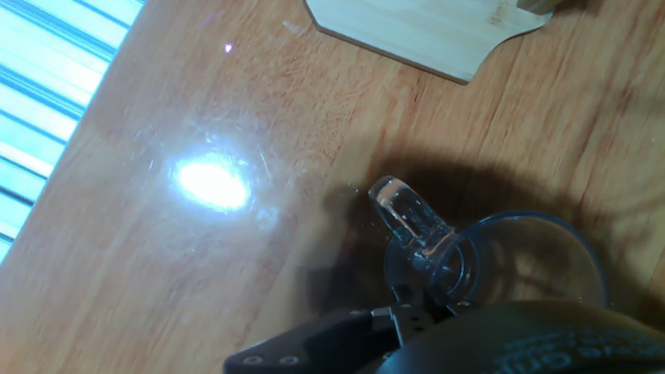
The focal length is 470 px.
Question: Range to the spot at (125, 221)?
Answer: That's 321mm.

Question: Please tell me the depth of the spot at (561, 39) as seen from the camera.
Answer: That's 370mm.

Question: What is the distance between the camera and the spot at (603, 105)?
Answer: 375mm.

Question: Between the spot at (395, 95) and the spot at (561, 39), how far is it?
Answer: Roughly 142mm.

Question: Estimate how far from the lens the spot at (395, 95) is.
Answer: Maybe 350mm.

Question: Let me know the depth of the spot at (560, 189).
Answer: Approximately 370mm.

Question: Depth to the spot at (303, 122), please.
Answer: I'd say 339mm.

